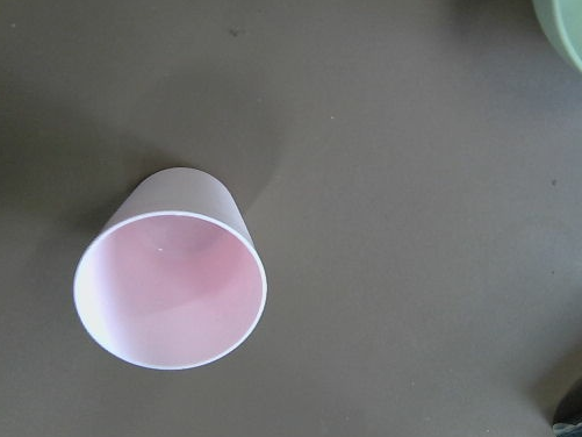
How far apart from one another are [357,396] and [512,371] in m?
0.12

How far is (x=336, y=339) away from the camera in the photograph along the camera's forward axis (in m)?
0.35

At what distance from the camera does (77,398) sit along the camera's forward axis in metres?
0.34

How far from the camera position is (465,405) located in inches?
15.35

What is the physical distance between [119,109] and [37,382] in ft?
0.58

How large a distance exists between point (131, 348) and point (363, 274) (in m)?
0.15

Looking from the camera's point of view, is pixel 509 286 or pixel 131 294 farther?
pixel 509 286

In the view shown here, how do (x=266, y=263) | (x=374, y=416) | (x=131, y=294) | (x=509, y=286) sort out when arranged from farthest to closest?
(x=374, y=416) > (x=509, y=286) > (x=266, y=263) > (x=131, y=294)

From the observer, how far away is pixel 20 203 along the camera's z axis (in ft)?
0.94

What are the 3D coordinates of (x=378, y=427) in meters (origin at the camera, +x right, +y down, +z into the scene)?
(0.063, 0.149, 0.387)

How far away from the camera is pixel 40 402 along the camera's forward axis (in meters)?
0.34

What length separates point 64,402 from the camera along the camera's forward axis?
13.50 inches

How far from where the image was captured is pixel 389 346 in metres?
0.36

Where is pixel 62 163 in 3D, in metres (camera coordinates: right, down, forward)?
(-0.117, -0.028, 0.281)

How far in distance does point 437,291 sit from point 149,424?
8.10 inches

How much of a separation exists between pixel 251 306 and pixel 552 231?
20.9 centimetres

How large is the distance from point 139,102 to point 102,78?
2.0 centimetres

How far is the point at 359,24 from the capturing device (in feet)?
0.89

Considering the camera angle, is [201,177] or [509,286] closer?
[201,177]

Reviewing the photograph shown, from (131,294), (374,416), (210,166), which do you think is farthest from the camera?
(374,416)

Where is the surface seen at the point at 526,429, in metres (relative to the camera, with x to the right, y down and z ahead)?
(0.182, 0.163, 0.409)

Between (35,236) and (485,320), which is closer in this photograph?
(35,236)

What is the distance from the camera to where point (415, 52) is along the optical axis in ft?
0.91
